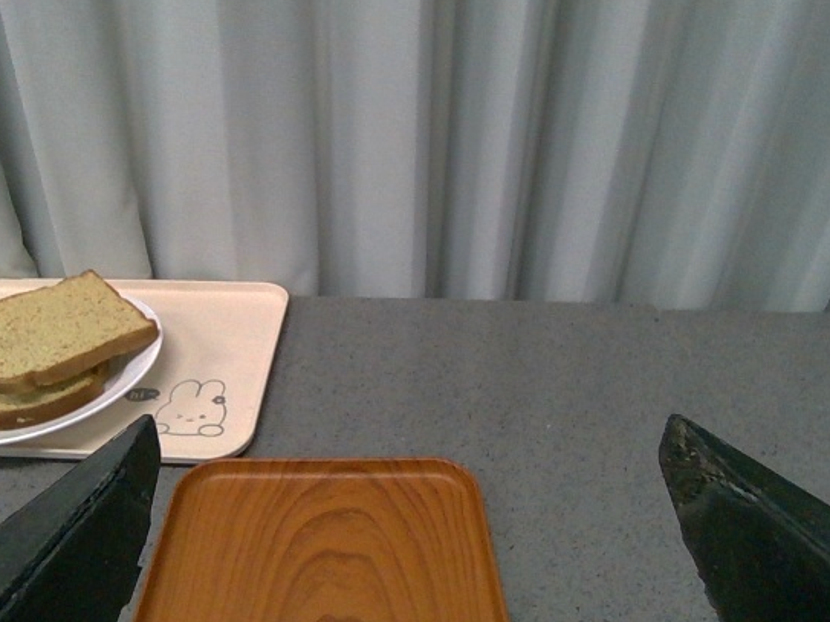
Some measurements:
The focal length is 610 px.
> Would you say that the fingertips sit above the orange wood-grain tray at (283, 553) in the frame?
yes
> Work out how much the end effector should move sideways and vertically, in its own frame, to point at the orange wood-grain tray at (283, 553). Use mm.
left by 50 mm and down by 278 mm
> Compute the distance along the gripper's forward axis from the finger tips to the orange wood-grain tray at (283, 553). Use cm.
approx. 18.3 cm
